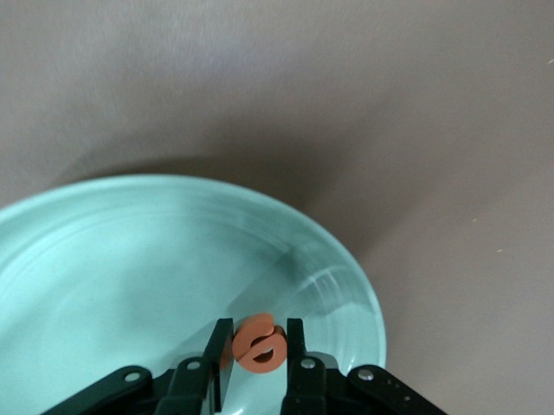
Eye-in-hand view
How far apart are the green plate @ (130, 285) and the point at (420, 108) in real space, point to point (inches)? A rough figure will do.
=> approximately 6 inches
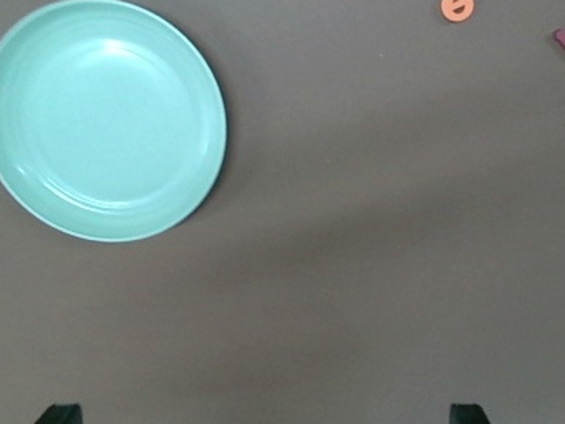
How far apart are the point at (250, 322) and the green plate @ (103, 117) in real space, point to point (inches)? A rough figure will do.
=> approximately 9 inches
